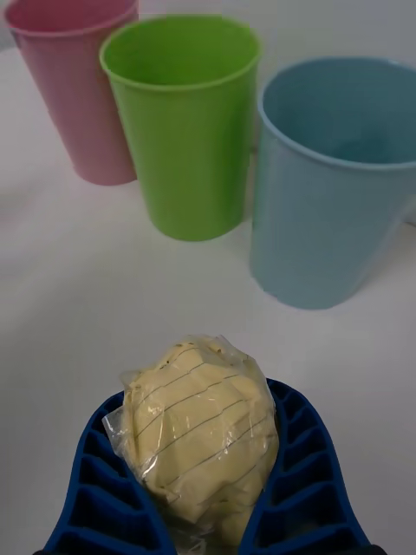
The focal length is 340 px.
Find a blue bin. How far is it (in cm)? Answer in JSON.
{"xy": [337, 162], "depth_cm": 23.9}
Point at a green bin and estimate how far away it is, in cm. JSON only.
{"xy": [185, 105], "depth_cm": 31.4}
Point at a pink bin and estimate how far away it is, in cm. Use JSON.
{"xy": [62, 48], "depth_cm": 37.9}
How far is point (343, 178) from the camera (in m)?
0.247
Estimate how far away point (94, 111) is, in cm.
45.0
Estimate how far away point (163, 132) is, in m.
0.342
